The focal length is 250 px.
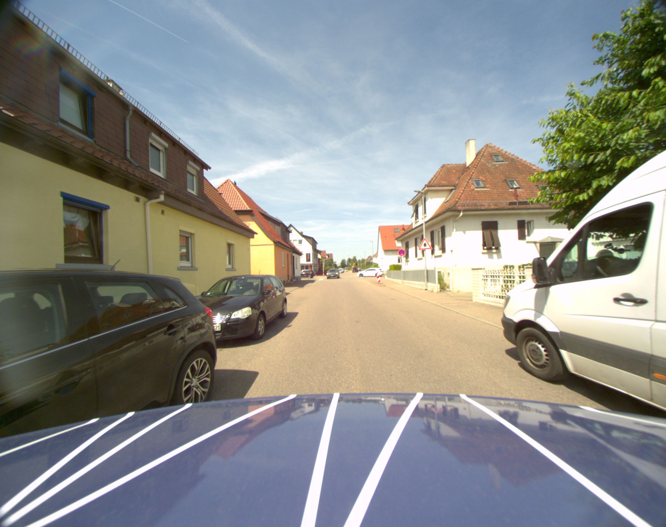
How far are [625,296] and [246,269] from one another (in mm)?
14123

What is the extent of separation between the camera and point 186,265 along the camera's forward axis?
8.83 meters

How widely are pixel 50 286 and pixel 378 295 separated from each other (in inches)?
506

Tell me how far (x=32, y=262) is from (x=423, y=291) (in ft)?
51.9

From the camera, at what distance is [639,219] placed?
2.13 m

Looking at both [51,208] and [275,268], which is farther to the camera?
[275,268]

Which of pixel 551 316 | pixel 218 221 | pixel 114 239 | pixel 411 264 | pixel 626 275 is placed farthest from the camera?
pixel 411 264

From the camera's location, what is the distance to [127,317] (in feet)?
7.86

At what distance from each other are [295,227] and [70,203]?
2101 inches

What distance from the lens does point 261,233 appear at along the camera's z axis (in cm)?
2049

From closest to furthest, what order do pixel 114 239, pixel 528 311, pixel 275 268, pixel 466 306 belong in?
pixel 528 311 < pixel 114 239 < pixel 466 306 < pixel 275 268

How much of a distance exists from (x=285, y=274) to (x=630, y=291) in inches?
909

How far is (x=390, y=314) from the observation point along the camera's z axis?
28.5 feet

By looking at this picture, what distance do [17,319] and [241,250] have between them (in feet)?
41.0

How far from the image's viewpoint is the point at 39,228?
4.46m

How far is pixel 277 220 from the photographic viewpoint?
25.0 metres

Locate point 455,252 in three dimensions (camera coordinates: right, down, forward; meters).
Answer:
(7.05, -0.60, 13.98)

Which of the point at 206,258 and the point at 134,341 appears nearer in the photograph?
the point at 134,341

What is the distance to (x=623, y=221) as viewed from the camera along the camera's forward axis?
225 cm

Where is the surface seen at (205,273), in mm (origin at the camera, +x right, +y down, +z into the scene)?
(-4959, 387, 9645)

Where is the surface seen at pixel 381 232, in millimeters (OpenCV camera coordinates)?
(9465, -5861, 47541)

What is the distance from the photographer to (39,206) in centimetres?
446
